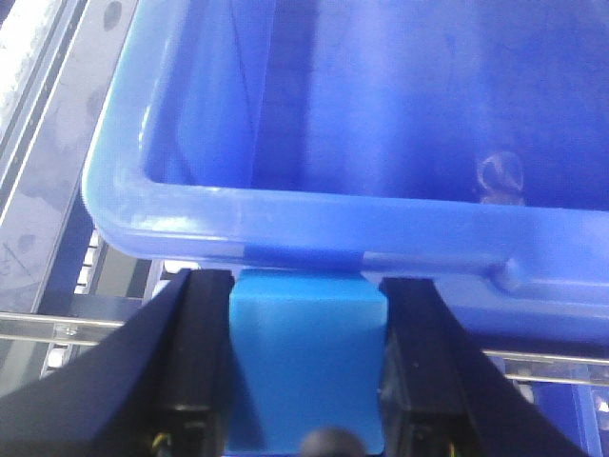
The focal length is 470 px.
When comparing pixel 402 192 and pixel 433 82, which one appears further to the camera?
pixel 433 82

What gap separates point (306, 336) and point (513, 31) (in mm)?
374

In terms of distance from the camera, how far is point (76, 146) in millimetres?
326

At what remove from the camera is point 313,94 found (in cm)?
36.2

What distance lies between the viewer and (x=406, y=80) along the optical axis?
1.194ft

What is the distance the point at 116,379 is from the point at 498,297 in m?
0.112

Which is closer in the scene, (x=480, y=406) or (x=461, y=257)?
(x=480, y=406)

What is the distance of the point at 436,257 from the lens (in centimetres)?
12.7

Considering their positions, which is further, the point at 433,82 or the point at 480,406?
the point at 433,82

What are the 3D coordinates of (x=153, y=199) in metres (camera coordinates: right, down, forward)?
(-0.038, -0.002, 0.129)

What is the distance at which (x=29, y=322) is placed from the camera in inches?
10.82

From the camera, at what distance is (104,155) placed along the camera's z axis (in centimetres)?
13.4

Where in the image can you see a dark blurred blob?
(328, 444)

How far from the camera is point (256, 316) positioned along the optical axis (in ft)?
0.322

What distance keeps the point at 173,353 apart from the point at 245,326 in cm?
1.6

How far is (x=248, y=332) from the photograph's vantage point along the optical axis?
0.098 m

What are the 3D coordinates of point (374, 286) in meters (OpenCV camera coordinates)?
(0.019, 0.019, 0.110)

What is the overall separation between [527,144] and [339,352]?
0.976ft

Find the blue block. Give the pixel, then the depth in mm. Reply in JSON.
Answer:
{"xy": [306, 353], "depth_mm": 100}
